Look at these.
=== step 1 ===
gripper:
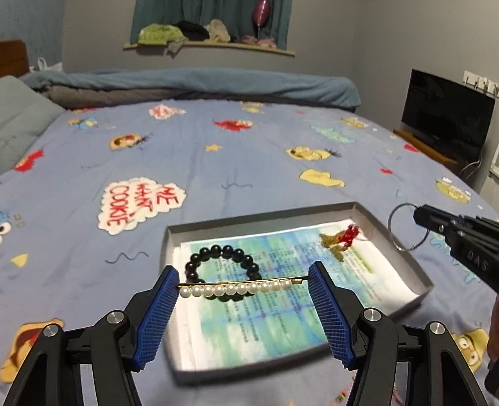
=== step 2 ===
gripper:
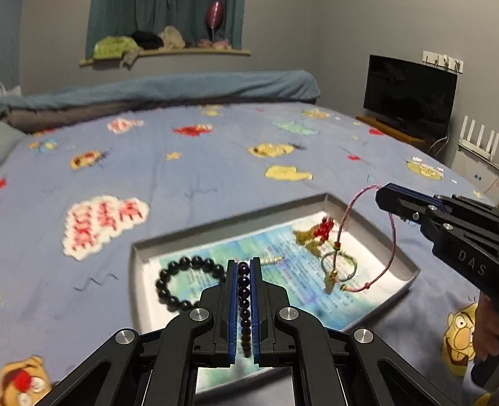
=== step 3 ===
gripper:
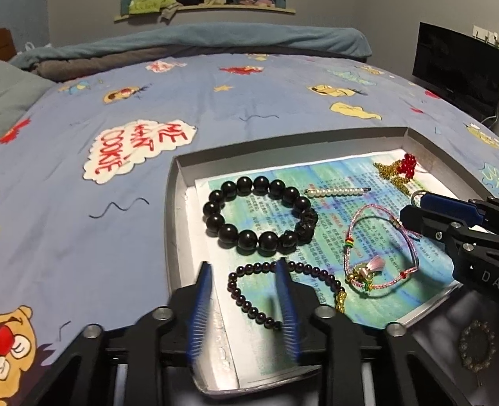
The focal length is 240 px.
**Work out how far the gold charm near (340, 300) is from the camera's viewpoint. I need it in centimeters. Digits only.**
13

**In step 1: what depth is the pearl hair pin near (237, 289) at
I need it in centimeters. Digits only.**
12

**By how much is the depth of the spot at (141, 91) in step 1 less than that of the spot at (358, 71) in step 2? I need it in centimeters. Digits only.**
76

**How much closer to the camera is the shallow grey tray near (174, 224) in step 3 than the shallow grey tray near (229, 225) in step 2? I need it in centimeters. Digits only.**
15

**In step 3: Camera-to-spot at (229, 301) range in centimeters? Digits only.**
14

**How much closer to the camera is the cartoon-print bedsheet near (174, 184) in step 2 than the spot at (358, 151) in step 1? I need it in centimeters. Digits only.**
23

